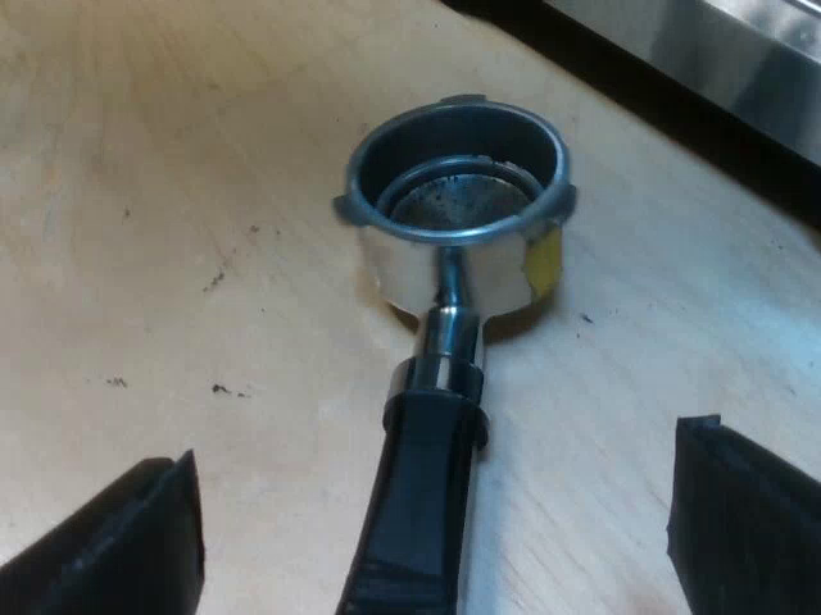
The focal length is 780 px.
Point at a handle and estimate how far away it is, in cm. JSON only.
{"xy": [403, 573], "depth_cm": 15.7}
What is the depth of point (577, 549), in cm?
18.9
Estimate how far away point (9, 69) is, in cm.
29.1
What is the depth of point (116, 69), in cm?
29.3
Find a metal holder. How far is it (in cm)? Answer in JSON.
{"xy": [459, 197], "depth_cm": 23.1}
